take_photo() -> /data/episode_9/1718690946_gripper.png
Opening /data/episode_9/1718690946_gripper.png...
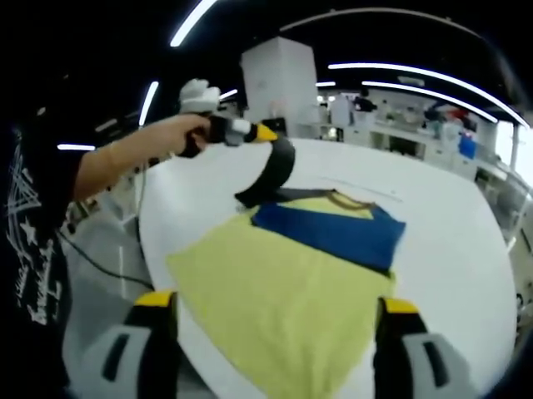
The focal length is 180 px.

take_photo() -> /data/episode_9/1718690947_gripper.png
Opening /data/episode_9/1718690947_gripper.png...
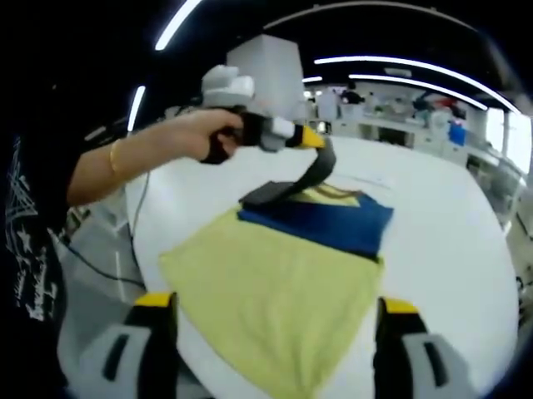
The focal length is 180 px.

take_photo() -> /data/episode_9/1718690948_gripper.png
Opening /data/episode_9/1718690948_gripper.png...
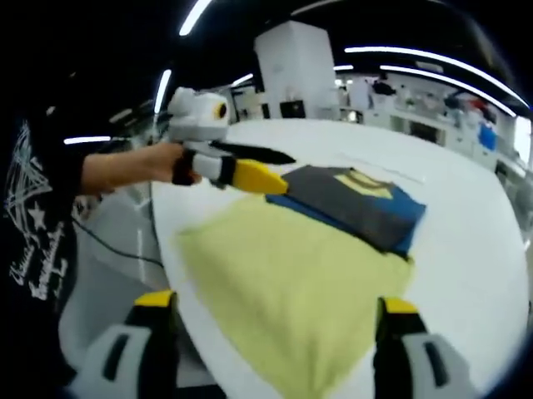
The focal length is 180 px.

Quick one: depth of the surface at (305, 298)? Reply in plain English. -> The camera sees the surface at (305, 298) at a depth of 191 millimetres.
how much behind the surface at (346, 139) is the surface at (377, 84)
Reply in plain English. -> The extra depth of the surface at (377, 84) over the surface at (346, 139) is 1988 millimetres.
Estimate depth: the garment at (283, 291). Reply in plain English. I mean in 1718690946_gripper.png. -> The range from the camera to the garment at (283, 291) is 236 millimetres.
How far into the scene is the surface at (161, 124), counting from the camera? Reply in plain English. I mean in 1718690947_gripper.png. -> The surface at (161, 124) has a depth from the camera of 150 millimetres.
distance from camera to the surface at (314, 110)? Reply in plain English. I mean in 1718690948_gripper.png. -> From where the picture was taken, the surface at (314, 110) is about 2494 millimetres away.
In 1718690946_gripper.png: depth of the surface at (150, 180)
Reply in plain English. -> Seen from the camera, the surface at (150, 180) lies at a depth of 894 millimetres.
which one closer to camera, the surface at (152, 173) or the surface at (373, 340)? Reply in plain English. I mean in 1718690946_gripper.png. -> Out of the surface at (152, 173) and the surface at (373, 340), closest to the camera is the surface at (373, 340).
